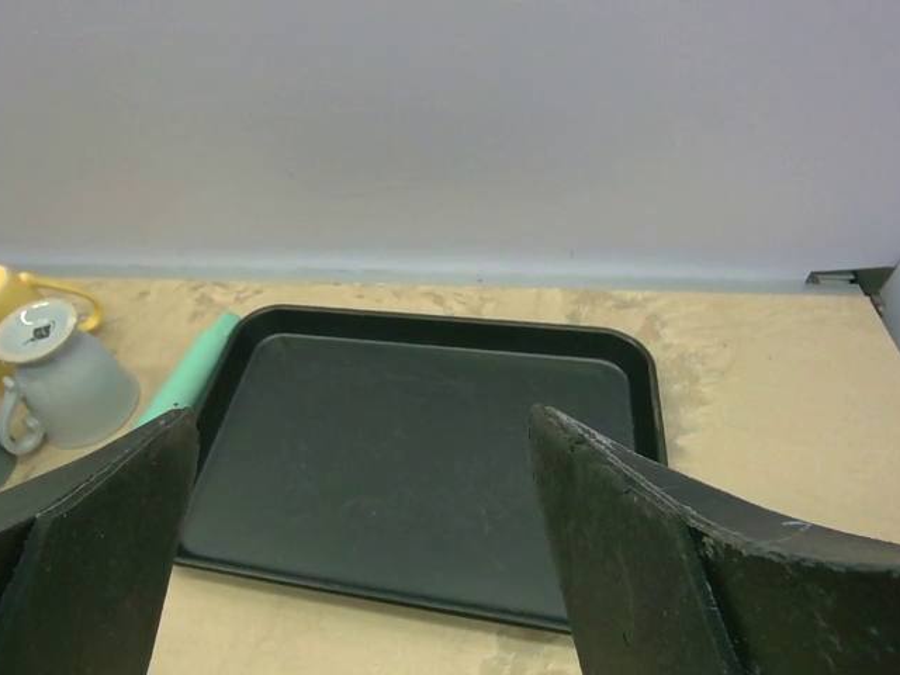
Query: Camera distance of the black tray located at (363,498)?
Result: 17.0 inches
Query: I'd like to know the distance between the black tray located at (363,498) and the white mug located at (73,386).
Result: 9.2 inches
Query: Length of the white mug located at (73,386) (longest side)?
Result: 4.8 inches
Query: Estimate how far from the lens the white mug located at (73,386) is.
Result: 18.1 inches
